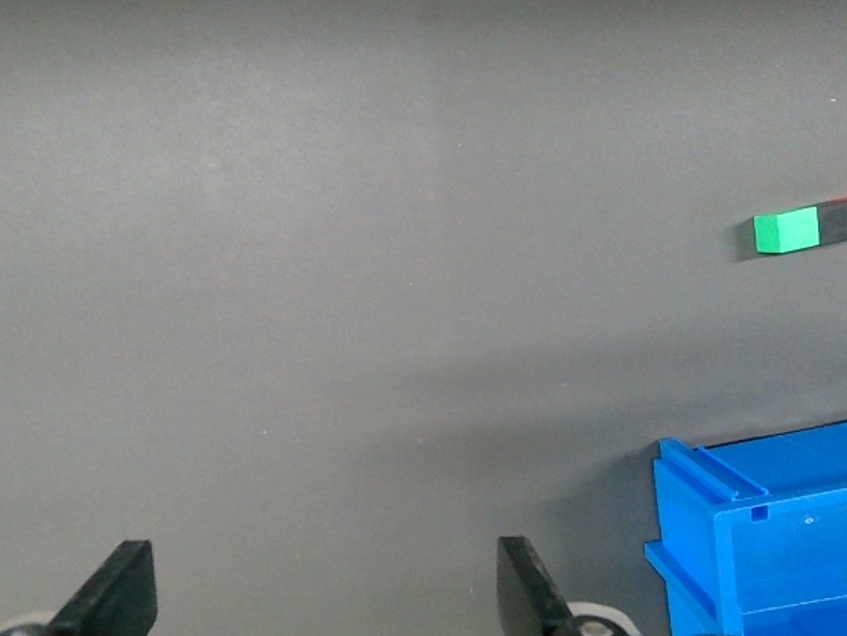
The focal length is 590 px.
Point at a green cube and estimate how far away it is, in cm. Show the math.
Pixel: (794, 230)
Edges: (784, 213), (790, 250)
Apparent size = √((790 - 784)² + (250 - 213)²) = 37 px
True size ≈ 3.5 cm
Depth = focal length × true size / apparent size = 590 × 3.5 / 37 = 55.8 cm
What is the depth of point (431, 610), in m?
0.65
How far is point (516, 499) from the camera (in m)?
0.62
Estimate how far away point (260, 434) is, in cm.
60.7
